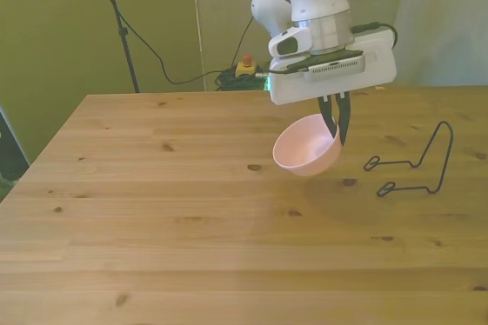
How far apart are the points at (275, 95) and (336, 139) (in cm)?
13.1
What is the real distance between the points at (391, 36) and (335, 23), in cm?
10.2
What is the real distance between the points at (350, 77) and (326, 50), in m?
0.06
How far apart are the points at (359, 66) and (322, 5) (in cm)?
11.5
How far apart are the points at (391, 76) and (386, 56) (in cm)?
3.2
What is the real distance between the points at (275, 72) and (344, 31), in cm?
11.8
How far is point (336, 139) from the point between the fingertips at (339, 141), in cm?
1.6
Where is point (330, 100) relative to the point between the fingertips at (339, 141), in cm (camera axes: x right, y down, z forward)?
-2.4, -6.9, -3.5
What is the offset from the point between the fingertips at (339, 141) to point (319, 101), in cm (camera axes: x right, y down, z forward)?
-4.2, -6.8, -3.3
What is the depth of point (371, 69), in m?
0.53
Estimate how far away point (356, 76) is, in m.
0.54
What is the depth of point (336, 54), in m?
0.52
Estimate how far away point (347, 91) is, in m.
0.55
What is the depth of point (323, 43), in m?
0.50
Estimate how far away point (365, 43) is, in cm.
51.9
